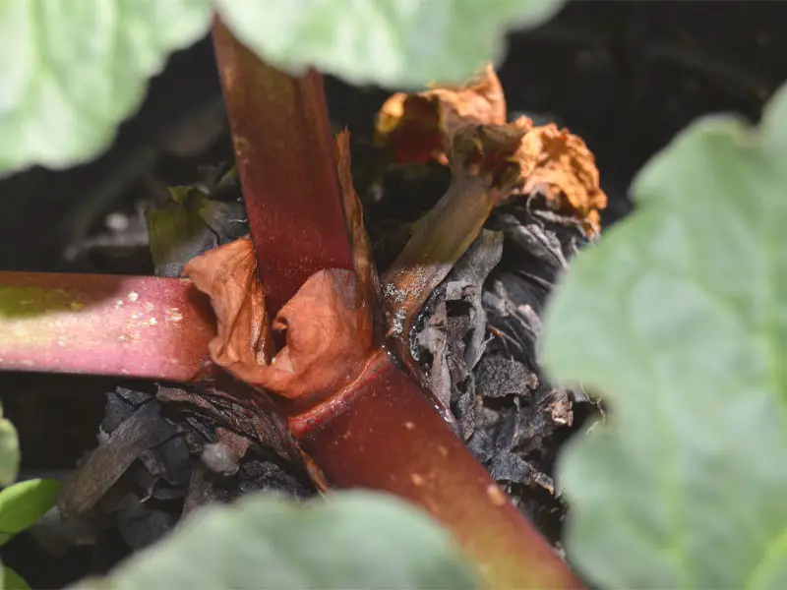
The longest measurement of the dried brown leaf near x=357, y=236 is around 4.9cm.
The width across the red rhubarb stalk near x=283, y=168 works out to 2.1cm.
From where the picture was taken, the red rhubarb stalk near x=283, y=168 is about 29.1cm away.
